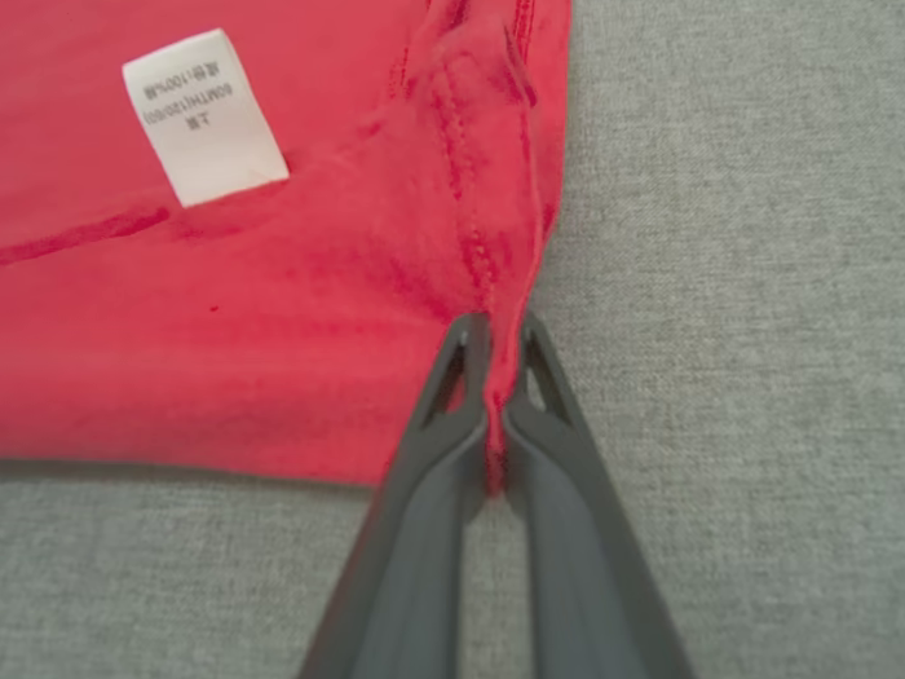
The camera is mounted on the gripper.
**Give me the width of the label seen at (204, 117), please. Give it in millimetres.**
24 millimetres

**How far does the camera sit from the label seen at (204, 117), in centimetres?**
13.4 centimetres

